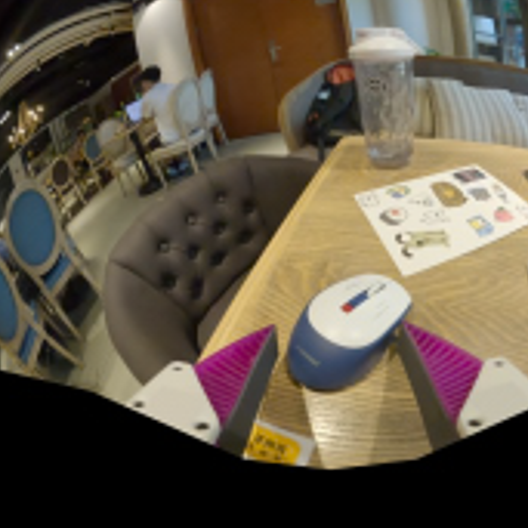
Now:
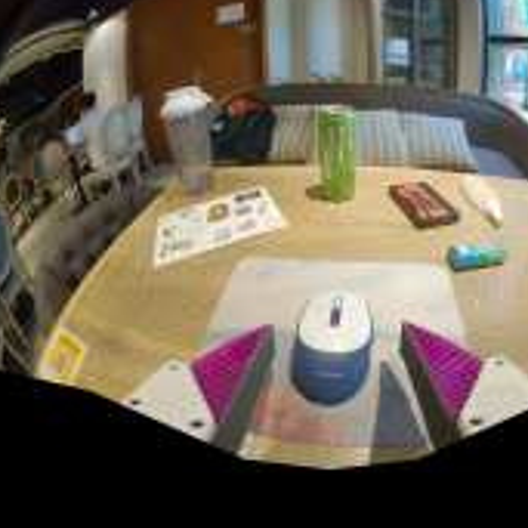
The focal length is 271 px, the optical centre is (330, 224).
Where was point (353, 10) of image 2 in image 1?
out of view
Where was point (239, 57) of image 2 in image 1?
[318, 29]
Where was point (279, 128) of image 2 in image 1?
hidden
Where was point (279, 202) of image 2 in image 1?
[511, 186]
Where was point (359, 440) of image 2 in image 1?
out of view
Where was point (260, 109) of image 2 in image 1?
hidden
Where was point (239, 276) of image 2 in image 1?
out of view
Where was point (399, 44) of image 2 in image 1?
[486, 23]
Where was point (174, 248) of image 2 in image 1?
[420, 243]
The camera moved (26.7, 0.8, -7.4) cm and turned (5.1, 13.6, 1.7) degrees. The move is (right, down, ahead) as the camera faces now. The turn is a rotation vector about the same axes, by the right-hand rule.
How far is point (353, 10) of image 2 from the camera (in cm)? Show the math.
Same point in image 1: out of view, so can't triangulate
Estimated depth ≈ 216.5 cm
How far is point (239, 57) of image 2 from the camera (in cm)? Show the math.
Same point in image 1: (318, 29)
Lens distortion: too large to triangulate
Estimated depth ≈ 247.7 cm
